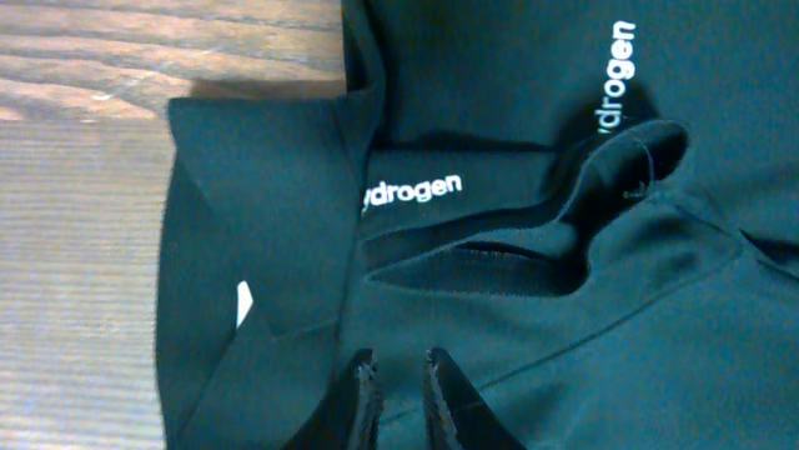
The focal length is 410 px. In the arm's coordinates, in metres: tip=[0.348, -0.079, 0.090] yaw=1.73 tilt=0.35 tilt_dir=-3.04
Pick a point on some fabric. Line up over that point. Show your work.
Fabric: pixel (576, 251)
Spot straight below the gripper: (396, 284)
Offset right in the picture ≈ 0.080 m
Offset up in the picture ≈ 0.014 m
Picture right, in the arm's axes = (cos(yaw), sin(yaw)) = (cos(1.73), sin(1.73)) = (-0.159, 0.987)
Picture up, in the arm's axes = (-sin(yaw), cos(yaw)) = (-0.987, -0.159)
Move = offset right * picture right + offset up * picture up = 0.080 * (-0.159, 0.987) + 0.014 * (-0.987, -0.159) = (-0.027, 0.077) m
Target = tip + move = (0.348, -0.079) + (-0.027, 0.077) = (0.321, -0.002) m
Distance to move = sqrt((-0.027)^2 + 0.077^2) = 0.082 m
Lined up before the move (within 0.02 m)? 0.082 >= 0.02, so no
